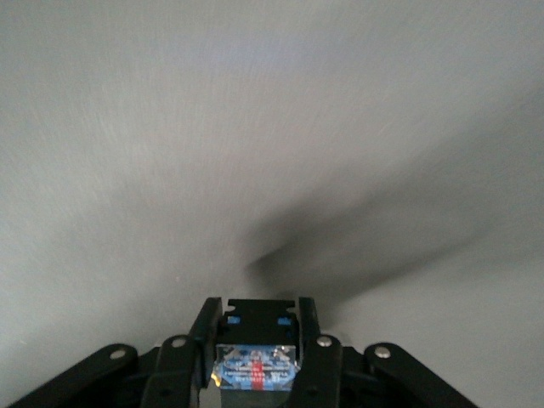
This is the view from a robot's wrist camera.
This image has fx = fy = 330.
(1) Need depth of the spot at pixel [69, 130] from the camera. In millimetres, please. Just the number.
Solution: 160
(2) camera to the spot at pixel [347, 110] distance pls
In millimetres, please. Just the number.
Solution: 146
(3) Tell me how far it is between the spot at pixel [60, 284] and the spot at pixel [331, 52]. In millimetres, please. Just the number.
Solution: 197
(4) Camera distance of the spot at pixel [60, 284] (millimetres)? Just the number.
Solution: 195
(5) Give me the direct distance from the spot at pixel [82, 128] to the spot at pixel [69, 130]. In millimetres, please. Just the number.
Solution: 7
(6) Camera distance of the spot at pixel [188, 162] (millimetres)? Just the number.
Solution: 161
(7) dist the spot at pixel [196, 272] to the spot at pixel [188, 162] (millimetres)? Just the number.
Solution: 63
